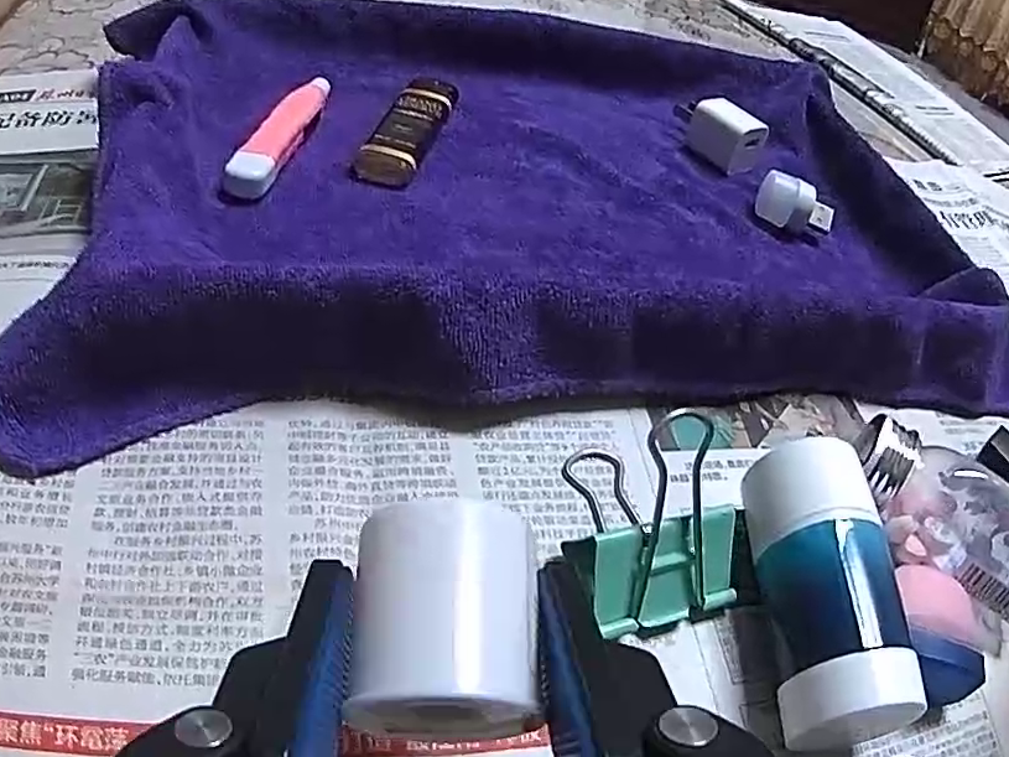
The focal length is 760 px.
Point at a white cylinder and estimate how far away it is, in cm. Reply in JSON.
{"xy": [441, 663], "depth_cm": 9.5}
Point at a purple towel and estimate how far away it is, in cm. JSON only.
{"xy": [193, 288], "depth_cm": 18.0}
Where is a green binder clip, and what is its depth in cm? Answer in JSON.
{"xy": [648, 579], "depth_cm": 17.1}
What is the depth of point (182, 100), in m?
0.249
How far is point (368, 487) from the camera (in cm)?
19.2
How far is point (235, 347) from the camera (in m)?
0.190
